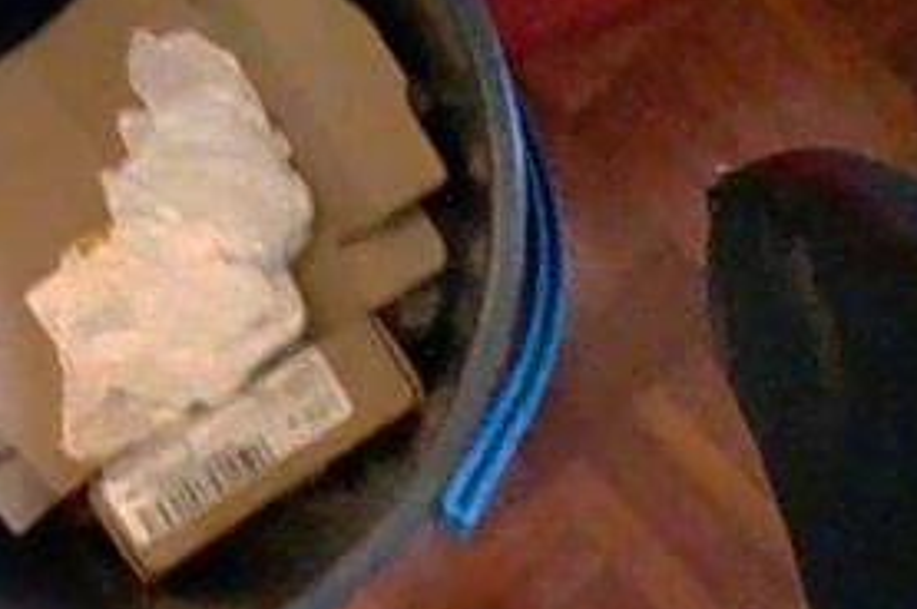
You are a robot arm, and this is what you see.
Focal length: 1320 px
the barcode label range from camera: 48.6 centimeters
approx. length of the barcode label: 9.4 centimeters
the barcode label physical width: 3.0 centimeters
